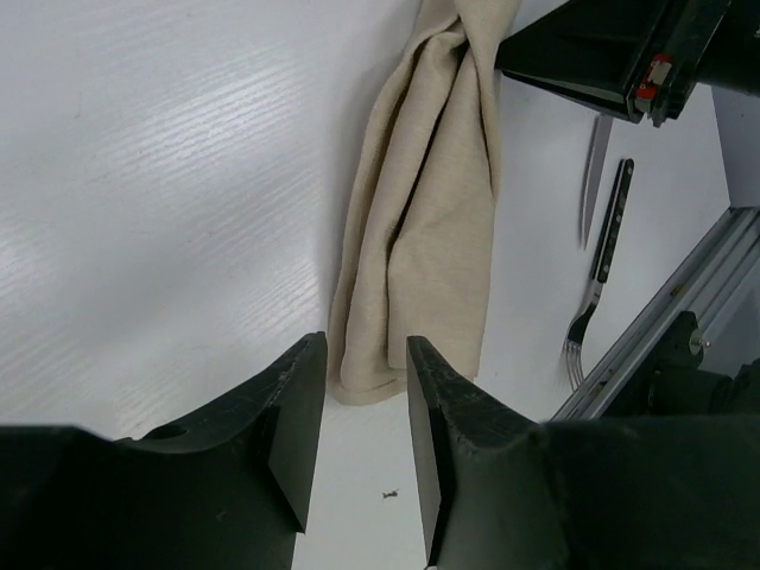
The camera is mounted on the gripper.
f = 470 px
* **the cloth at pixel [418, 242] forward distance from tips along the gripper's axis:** 10.0 centimeters
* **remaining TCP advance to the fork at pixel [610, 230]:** 20.9 centimeters
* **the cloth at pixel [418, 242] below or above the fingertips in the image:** above
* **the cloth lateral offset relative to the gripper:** 2.5 centimeters right
